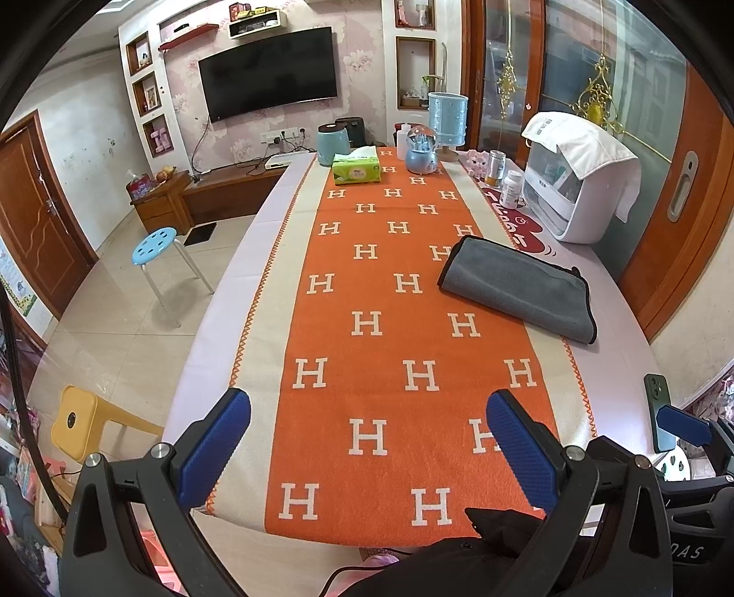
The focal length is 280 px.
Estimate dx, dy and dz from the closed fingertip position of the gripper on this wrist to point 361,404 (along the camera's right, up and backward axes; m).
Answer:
(-0.005, -0.084, -0.213)

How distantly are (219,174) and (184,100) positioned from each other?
33.53 inches

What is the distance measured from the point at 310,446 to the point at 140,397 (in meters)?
1.48

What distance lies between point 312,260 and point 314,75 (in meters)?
1.98

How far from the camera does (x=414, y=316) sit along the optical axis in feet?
1.42

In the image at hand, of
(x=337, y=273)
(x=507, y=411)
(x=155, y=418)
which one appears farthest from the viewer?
(x=155, y=418)

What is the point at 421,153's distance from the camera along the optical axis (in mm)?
744

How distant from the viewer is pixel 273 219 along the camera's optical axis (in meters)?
0.65

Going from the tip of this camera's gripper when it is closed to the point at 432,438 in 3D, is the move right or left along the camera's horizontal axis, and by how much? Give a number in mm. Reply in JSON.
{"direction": "right", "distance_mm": 81}

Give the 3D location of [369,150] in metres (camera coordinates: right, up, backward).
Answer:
(0.013, 0.476, -0.743)

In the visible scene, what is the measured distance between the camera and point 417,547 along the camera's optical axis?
226mm

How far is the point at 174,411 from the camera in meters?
0.33

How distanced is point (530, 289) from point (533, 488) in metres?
0.46

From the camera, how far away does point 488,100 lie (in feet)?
3.67

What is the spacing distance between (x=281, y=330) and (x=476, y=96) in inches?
66.41

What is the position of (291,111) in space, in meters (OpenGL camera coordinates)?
(-0.597, 1.615, -1.821)

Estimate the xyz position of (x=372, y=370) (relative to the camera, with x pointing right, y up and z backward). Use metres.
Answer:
(0.010, -0.081, -0.376)

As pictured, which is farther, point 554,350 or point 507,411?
point 554,350

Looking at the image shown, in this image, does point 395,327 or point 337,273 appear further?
point 337,273

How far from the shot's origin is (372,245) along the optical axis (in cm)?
55.5

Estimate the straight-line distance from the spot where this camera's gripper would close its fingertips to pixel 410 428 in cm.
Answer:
22.5

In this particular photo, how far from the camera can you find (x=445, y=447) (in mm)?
300

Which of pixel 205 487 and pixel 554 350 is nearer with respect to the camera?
pixel 205 487

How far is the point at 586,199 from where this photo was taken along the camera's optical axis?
0.44 m

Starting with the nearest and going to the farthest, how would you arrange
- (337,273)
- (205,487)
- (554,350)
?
1. (205,487)
2. (554,350)
3. (337,273)

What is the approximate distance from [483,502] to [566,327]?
302 millimetres

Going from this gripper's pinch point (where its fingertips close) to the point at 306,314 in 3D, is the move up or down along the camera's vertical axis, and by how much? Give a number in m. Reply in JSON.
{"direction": "up", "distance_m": 0.029}
